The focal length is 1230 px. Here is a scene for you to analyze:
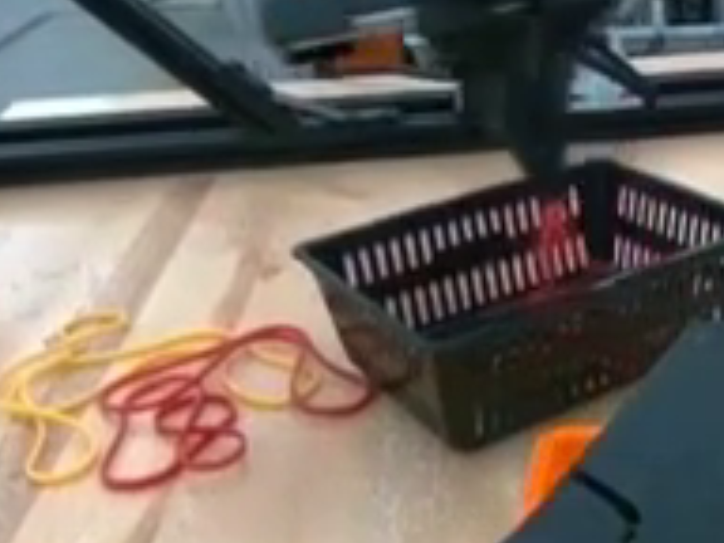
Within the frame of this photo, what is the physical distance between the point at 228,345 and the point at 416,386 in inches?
5.02

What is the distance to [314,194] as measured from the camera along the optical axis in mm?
719

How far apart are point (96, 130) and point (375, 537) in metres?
0.47

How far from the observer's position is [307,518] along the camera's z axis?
0.43 m

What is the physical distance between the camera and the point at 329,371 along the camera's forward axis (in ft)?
1.72

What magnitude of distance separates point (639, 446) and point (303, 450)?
15.78 inches

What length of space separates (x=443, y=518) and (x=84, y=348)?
22.1 cm

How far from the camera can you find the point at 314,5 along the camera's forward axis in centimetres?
45.0

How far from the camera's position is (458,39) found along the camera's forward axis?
0.45m

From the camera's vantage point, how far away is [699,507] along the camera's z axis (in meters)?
0.07

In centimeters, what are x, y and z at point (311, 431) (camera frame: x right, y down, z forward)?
(-1.6, 6.0, 48.5)

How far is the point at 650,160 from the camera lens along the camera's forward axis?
706 mm

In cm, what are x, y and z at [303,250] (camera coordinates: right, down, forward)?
(-2.1, -0.9, 50.9)

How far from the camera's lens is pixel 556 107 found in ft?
1.49

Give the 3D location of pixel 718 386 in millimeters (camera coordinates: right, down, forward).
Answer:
(25, 8, 85)

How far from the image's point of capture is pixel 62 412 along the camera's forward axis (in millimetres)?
528
